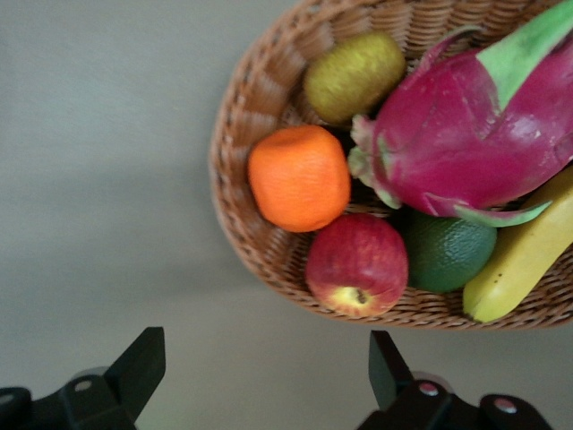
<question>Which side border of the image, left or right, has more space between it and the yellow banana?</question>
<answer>Left.</answer>
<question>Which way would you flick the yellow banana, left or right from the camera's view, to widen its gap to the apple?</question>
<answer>Right.</answer>
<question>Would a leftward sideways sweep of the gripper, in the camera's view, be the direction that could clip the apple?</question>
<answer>No.</answer>
